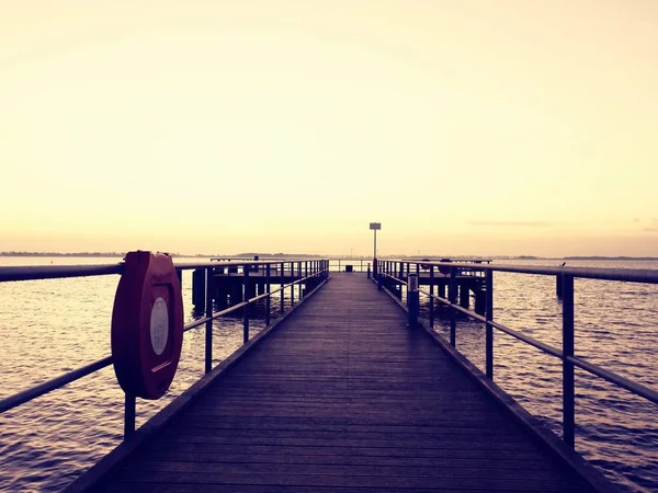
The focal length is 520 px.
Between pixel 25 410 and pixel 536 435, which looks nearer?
pixel 536 435

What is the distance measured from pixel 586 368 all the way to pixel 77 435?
796 centimetres

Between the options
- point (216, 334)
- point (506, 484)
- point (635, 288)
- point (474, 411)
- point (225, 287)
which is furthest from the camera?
point (635, 288)

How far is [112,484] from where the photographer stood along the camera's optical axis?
2744 mm

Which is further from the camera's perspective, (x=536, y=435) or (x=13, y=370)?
(x=13, y=370)

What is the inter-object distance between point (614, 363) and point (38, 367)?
15812 mm

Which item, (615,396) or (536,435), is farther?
(615,396)

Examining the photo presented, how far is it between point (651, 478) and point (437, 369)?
141 inches

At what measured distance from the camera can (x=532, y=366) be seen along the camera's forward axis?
1327 cm

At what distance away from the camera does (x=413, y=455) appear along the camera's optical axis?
3.19 metres

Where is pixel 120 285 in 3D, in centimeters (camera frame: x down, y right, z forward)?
(22, -116, 291)

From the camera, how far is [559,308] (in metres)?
32.8

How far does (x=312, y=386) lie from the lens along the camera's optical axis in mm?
4836

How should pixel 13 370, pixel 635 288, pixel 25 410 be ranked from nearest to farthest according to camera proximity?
pixel 25 410 < pixel 13 370 < pixel 635 288

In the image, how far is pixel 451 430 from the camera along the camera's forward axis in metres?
3.63

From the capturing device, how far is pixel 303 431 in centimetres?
360

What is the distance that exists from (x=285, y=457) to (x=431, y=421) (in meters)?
1.22

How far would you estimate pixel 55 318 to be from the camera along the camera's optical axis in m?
25.7

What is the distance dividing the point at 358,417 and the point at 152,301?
1778mm

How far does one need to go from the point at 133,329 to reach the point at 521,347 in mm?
15007

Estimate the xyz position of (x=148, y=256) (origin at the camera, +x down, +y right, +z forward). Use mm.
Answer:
(61, -1053, 3047)

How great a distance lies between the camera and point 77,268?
2852 mm

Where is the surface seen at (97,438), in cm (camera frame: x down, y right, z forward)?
(298, -360, 809)
